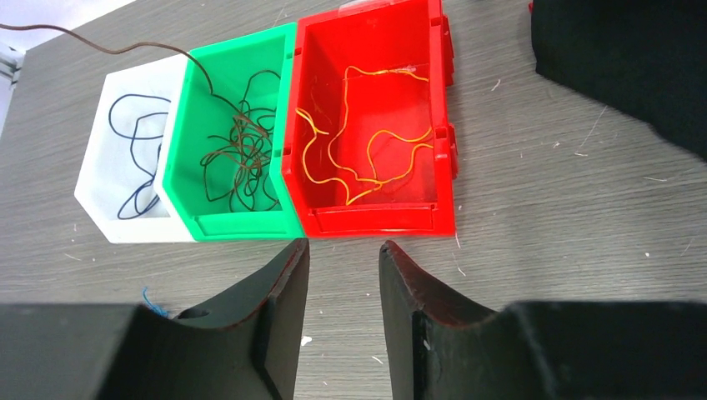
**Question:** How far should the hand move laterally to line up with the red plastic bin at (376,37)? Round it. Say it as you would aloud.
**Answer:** right: three centimetres

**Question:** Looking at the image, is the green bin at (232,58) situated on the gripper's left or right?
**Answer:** left

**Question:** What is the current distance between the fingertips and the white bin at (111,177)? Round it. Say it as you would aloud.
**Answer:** thirty-five centimetres

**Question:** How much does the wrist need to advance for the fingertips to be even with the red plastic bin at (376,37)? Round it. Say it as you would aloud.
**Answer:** twenty-two centimetres

